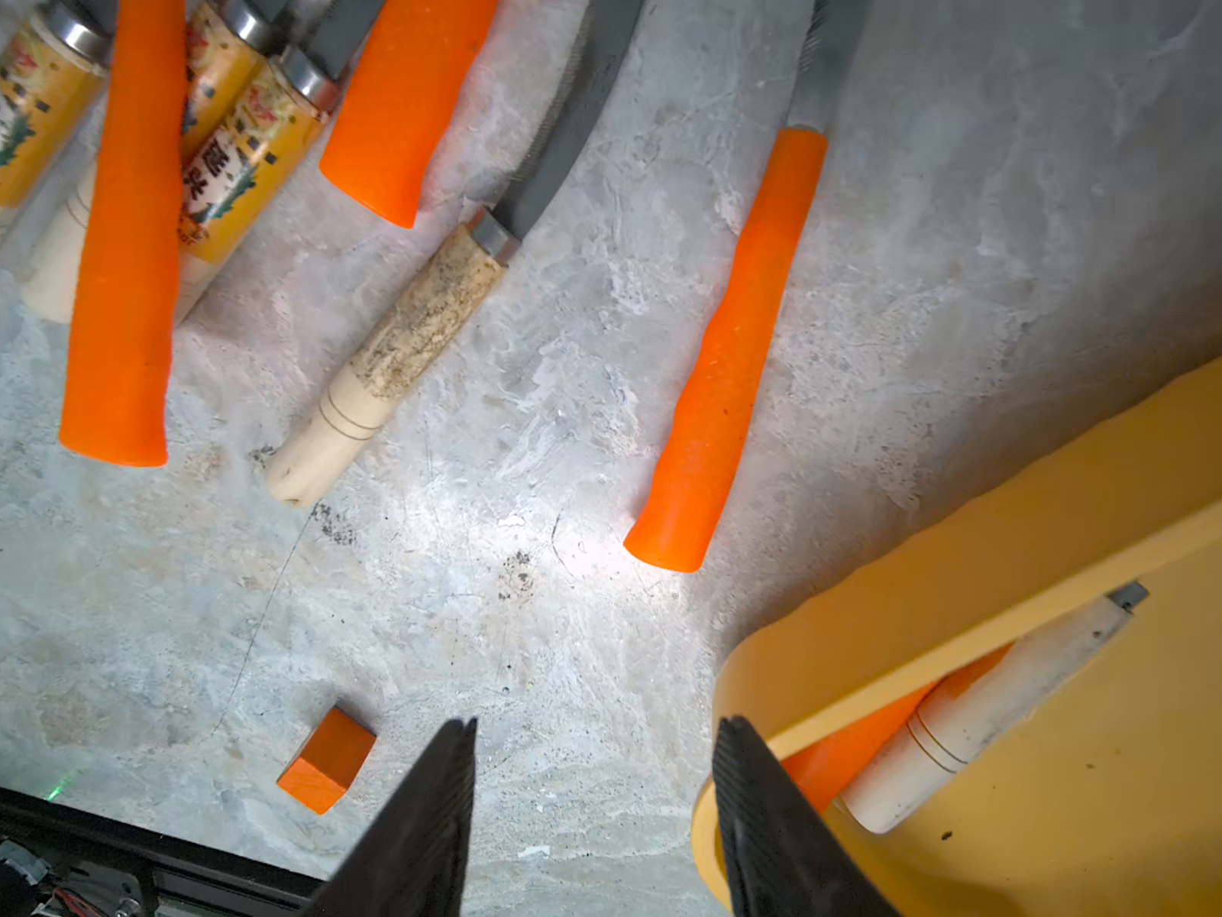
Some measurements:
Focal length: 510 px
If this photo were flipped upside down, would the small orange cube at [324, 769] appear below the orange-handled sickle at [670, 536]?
no
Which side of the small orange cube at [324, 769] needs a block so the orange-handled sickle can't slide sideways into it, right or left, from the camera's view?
right
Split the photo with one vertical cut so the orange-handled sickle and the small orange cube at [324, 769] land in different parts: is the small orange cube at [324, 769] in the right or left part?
left
